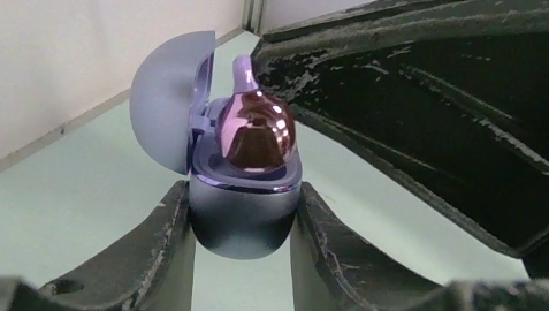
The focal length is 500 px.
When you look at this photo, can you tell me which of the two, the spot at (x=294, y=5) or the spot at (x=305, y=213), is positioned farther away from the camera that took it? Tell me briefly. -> I think the spot at (x=294, y=5).
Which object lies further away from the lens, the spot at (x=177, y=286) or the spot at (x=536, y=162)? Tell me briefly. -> The spot at (x=536, y=162) is the more distant one.
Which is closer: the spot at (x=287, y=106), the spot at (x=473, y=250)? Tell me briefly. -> The closer one is the spot at (x=287, y=106).
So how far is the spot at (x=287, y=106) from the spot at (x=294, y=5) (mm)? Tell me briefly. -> It's about 803 mm.
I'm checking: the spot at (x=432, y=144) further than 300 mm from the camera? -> Nope.
